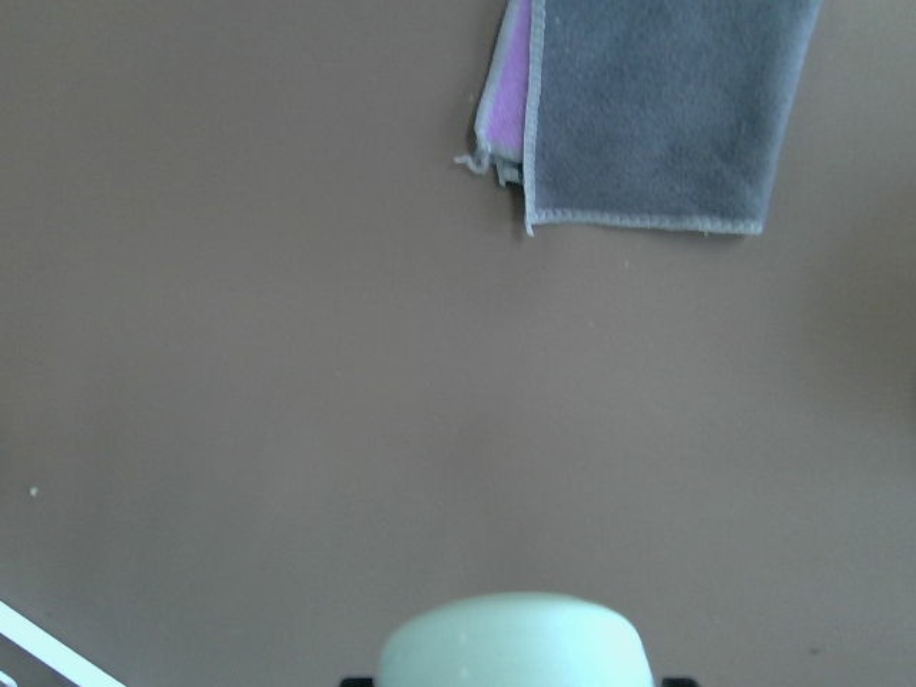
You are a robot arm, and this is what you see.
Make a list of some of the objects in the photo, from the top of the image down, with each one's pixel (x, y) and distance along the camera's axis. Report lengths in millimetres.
1. gray cloth: [641, 113], 282 mm
2. purple cloth: [503, 113], 287 mm
3. white strip: [17, 629], 351 mm

